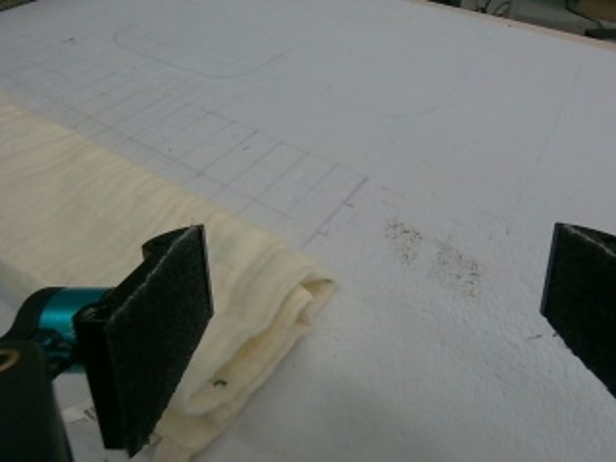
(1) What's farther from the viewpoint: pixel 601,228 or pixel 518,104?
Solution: Comparing how far pixel 601,228 and pixel 518,104 are from the camera, the farther is pixel 518,104.
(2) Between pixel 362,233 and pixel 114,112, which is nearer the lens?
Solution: Depth-wise, of pixel 114,112 and pixel 362,233, the nearer is pixel 362,233.
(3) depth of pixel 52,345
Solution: The camera depth at pixel 52,345 is 0.069 m.
